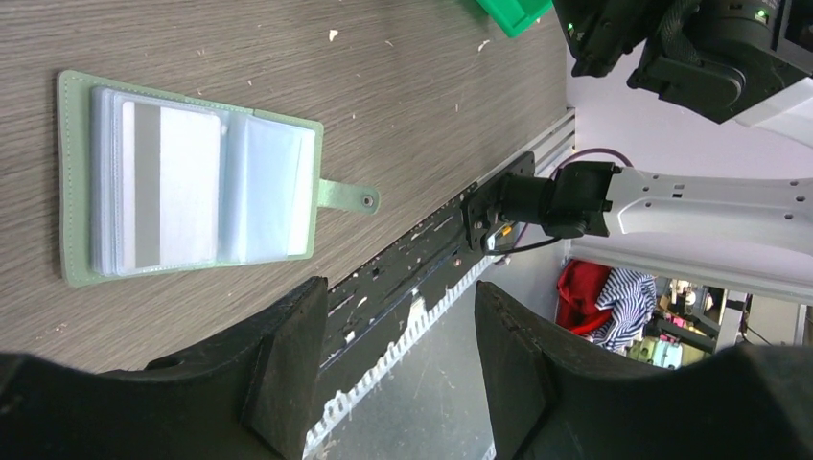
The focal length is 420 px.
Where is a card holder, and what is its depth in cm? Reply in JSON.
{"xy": [196, 191], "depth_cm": 23.6}
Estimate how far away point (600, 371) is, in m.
0.06
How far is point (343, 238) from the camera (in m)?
0.36
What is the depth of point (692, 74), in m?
0.24
